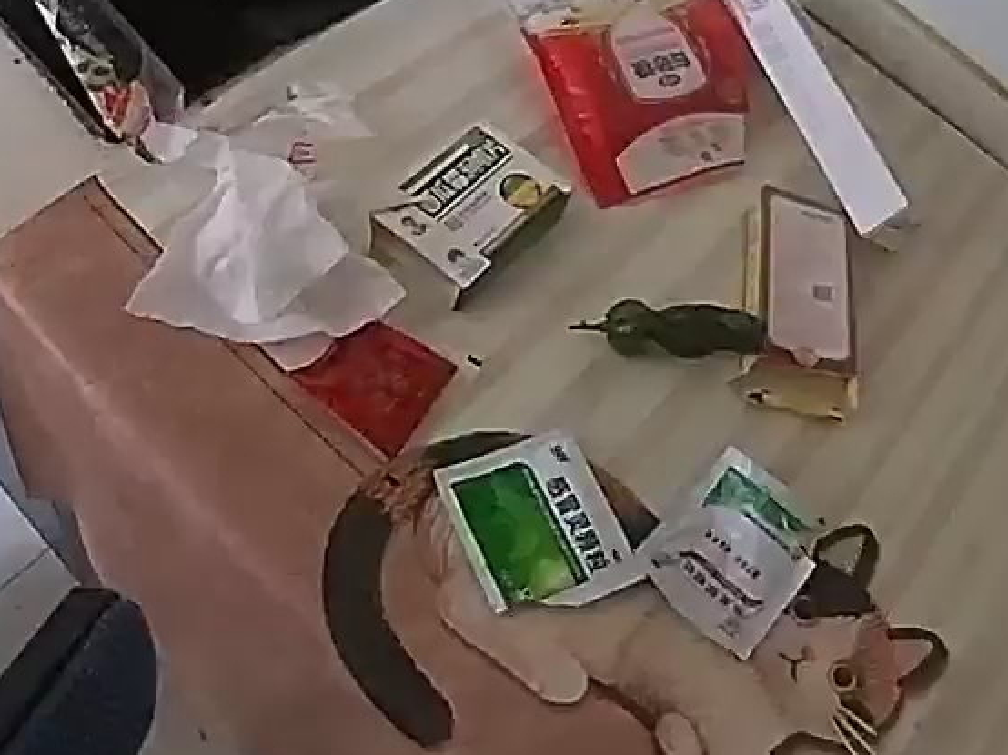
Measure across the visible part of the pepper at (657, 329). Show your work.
Actual size ≈ 10.1 cm
Endpoints: (575, 326), (766, 335)
Size in pixels = √((766 - 575)² + (335 - 326)²) = 191 px
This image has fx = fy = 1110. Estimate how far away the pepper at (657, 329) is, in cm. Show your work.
Distance = focal length · actual size / size in pixels = 1110 · 10.1 / 191 = 58.7 cm
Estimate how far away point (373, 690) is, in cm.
39.8
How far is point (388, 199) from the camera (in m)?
0.56
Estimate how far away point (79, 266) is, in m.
0.47
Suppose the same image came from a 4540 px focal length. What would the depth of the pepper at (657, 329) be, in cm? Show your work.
Distance = focal length · actual size / size in pixels = 4540 · 10.1 / 191 = 240.1 cm
